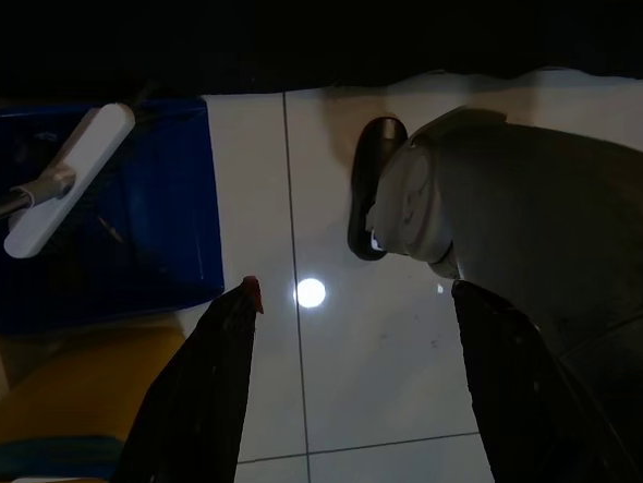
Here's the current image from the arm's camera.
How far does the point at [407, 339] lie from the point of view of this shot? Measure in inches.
approximately 26.1 in
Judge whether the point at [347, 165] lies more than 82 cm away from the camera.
no
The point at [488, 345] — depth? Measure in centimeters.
approximately 9.0 cm
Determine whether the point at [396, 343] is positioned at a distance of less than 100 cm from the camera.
yes
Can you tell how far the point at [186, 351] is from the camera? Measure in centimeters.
approximately 8.1 cm
